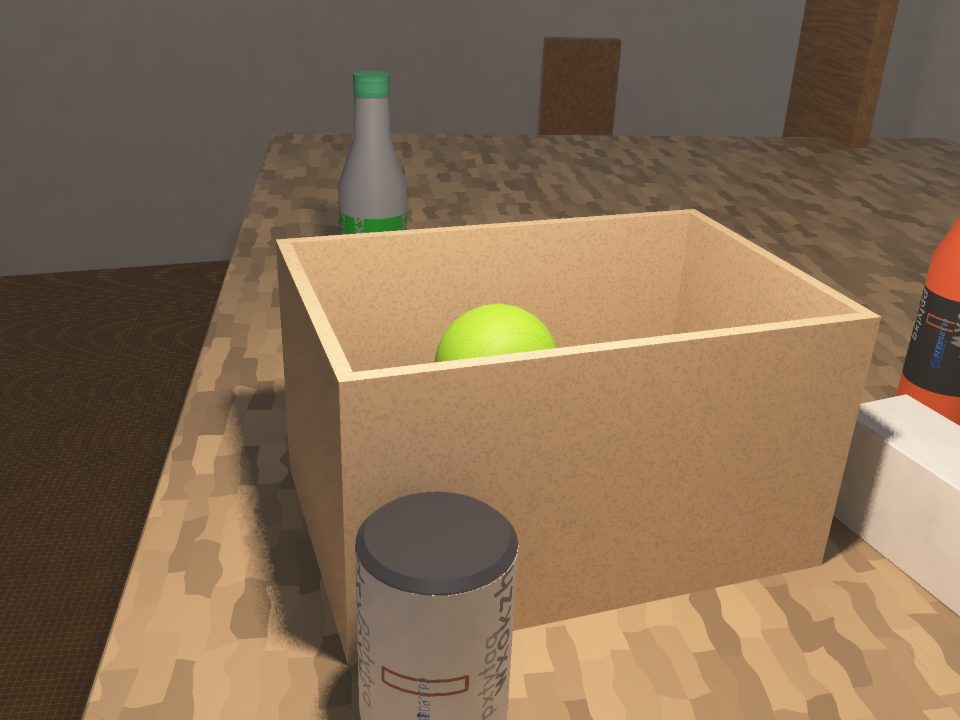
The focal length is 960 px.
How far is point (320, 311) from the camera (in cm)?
50.3
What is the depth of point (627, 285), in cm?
69.2
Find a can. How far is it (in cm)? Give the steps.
Pixel: (435, 609)
Opposite edges: (357, 606), (513, 606)
Span in the image = 513 − 357 = 156 px
True span ≈ 7.0 cm
Distance = focal length × true span / span in the image = 960 × 7.0 / 156 = 43.1 cm
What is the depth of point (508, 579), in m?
0.422
